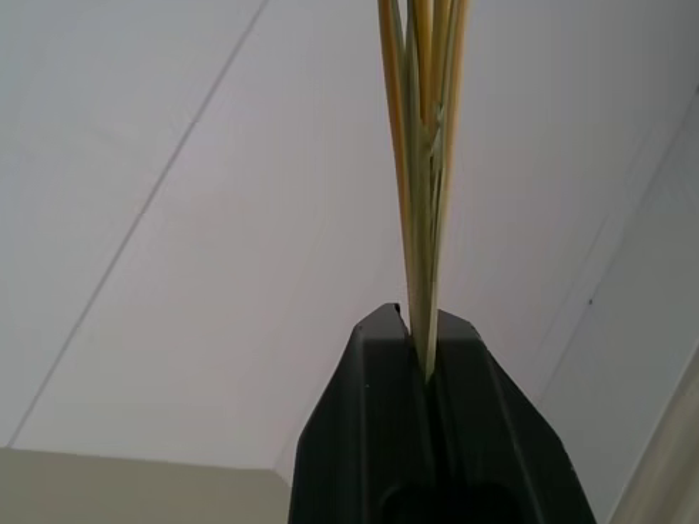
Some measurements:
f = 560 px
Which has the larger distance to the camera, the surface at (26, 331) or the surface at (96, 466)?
The surface at (96, 466).

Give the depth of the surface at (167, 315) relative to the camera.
Roughly 569 millimeters.

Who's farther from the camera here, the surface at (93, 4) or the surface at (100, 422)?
The surface at (100, 422).

